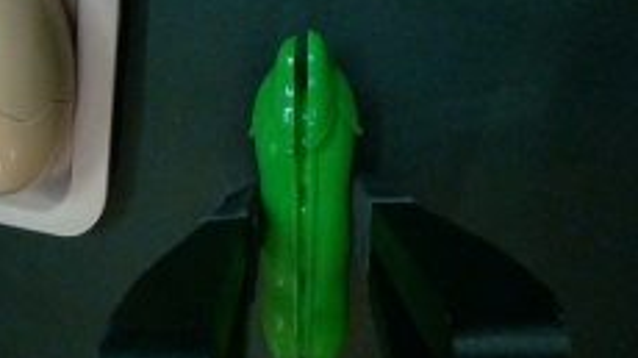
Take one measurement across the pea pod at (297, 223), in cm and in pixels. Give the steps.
True size ≈ 2.5 cm
Edge pixels: (264, 223), (348, 223)
Size in the image = 348 - 264 = 84 px
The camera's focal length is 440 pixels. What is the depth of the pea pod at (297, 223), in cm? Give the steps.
Distance from the camera = focal length · true size / size in the image = 440 · 2.5 / 84 = 13.1 cm
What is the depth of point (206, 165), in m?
0.171
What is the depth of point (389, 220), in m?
0.106
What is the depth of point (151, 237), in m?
0.183
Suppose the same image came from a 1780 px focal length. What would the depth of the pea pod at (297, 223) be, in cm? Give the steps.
Distance from the camera = focal length · true size / size in the image = 1780 · 2.5 / 84 = 53.0 cm
